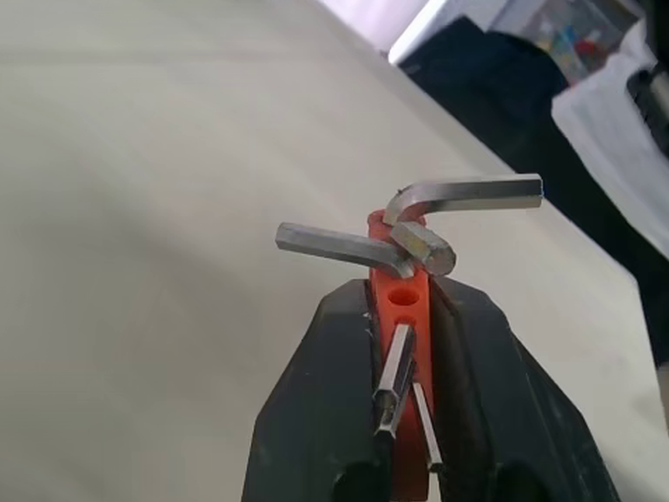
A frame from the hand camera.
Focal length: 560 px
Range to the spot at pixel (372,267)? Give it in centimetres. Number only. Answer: 8.8
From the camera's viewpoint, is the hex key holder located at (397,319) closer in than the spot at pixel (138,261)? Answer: Yes.
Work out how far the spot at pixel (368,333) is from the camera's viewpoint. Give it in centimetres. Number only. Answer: 7.6
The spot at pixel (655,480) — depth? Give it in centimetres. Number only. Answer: 32.2
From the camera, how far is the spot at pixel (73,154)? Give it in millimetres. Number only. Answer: 206
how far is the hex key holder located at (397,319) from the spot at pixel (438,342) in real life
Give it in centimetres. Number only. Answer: 0.7
